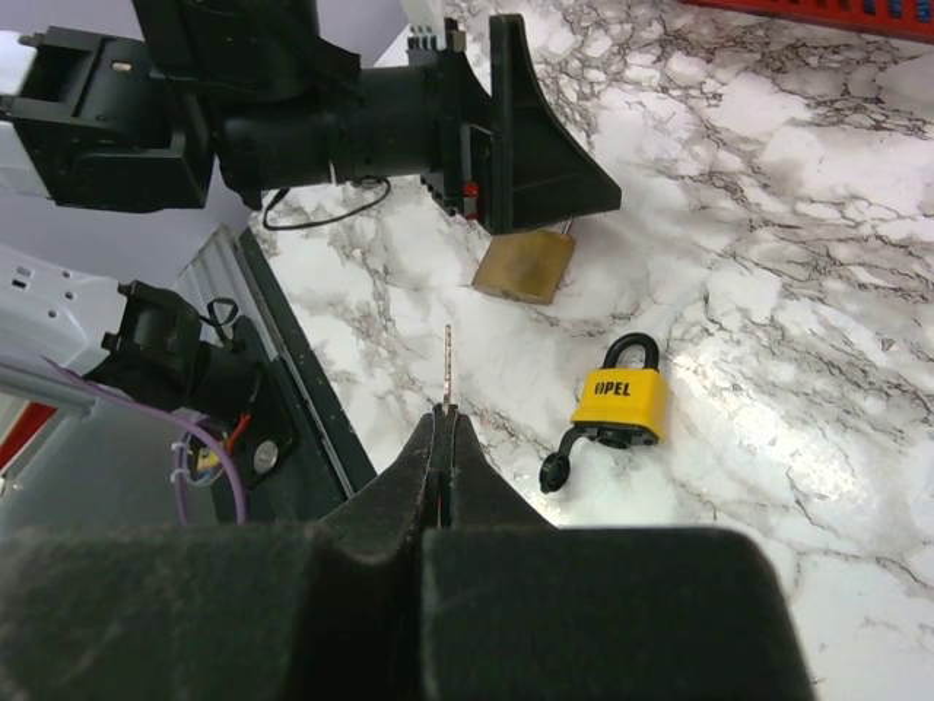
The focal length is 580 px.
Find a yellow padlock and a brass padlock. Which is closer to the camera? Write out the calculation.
Yellow padlock: at (620, 409), depth ≈ 30.6 cm
Brass padlock: at (523, 266), depth ≈ 40.0 cm
Compare the depths: 30.6 < 40.0
Closer to the camera: yellow padlock
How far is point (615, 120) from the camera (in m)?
0.425
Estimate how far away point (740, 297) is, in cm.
32.2
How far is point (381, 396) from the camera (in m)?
0.455
